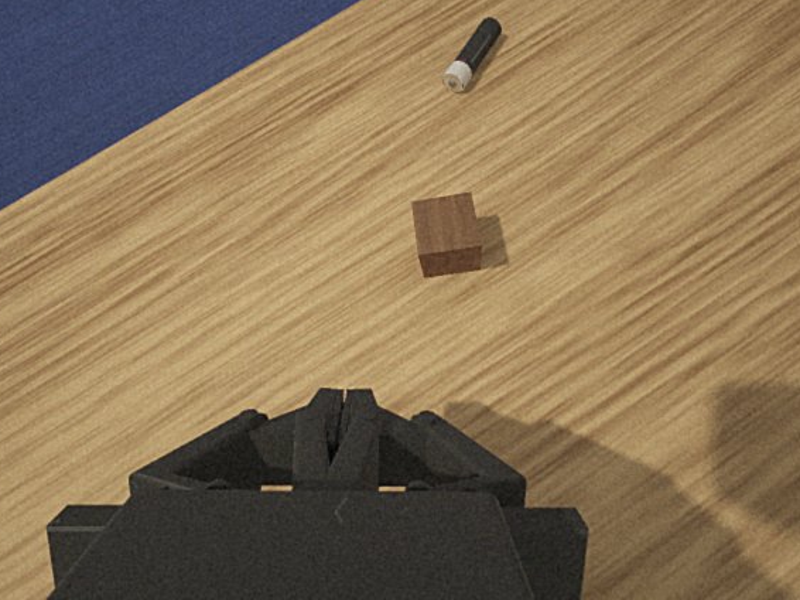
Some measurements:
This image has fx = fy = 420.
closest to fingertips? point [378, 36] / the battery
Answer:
battery
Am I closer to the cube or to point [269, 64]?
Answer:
cube
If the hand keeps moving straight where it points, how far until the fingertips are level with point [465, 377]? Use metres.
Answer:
0.058
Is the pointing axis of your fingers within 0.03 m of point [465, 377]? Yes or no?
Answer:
No
